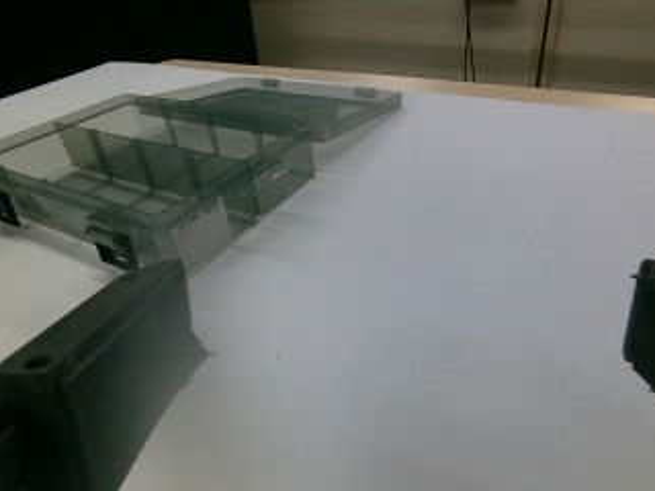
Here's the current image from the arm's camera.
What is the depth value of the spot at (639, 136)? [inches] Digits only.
11.9

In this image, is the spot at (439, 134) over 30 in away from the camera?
no

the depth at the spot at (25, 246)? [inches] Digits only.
11.4

